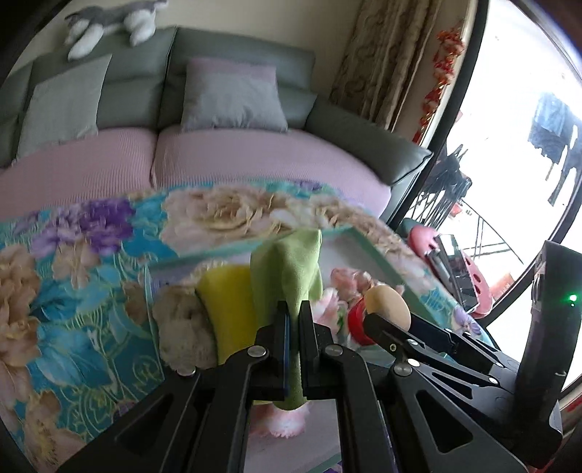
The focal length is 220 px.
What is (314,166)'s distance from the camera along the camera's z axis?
603mm

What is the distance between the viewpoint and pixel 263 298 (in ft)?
0.415

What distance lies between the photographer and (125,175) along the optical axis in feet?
1.205

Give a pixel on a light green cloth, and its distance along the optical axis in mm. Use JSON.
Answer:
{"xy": [291, 269], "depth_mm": 117}

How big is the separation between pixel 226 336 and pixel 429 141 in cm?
142.0

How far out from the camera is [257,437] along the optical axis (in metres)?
0.135

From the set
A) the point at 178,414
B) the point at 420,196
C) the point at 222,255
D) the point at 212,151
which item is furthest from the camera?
the point at 420,196

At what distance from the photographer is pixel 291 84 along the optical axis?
36.66 inches

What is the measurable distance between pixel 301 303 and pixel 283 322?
20 mm

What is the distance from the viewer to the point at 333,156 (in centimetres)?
70.9

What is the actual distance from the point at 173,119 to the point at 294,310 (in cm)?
95.0

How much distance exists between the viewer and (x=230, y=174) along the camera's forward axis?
454 millimetres

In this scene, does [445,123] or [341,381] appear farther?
[445,123]

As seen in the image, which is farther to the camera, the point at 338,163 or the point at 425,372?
the point at 338,163

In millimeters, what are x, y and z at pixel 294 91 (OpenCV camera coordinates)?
(23, -822, 944)

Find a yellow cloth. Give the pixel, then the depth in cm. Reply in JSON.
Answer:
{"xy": [227, 308], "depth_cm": 13.2}

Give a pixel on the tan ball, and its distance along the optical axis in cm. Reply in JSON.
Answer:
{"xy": [387, 305], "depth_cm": 16.1}

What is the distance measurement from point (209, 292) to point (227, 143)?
0.560m

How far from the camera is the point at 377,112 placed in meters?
1.013

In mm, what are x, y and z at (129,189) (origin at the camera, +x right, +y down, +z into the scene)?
(-326, -124, 357)
